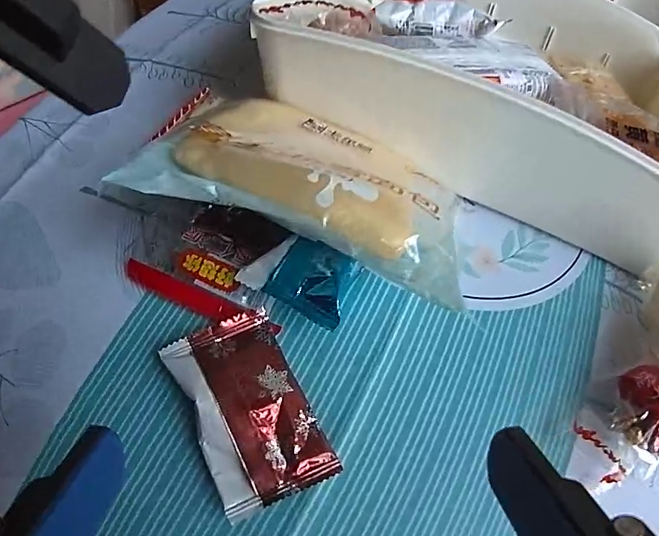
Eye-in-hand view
Give the pixel coordinates of a glossy red foil snack packet.

[256, 416]

distance camera the spot at pixel [251, 261]
(in millimetres) Roughly is fine.

220

Depth to the spot at pixel [641, 66], please. (in millimetres) Roughly is fine.

332

